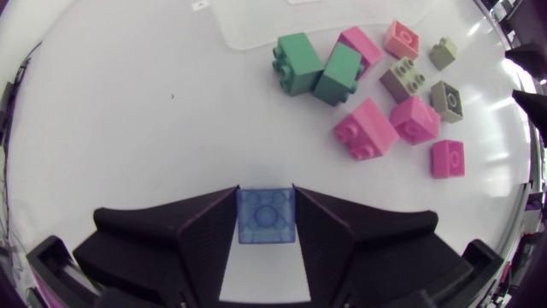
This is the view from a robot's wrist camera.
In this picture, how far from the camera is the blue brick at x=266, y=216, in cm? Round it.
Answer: ~9 centimeters
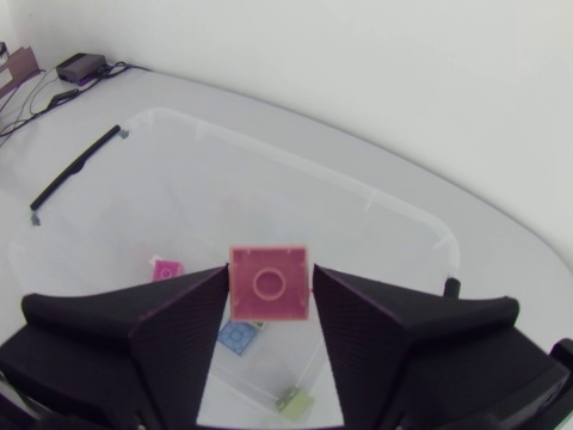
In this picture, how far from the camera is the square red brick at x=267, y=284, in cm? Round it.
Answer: ~12 centimeters
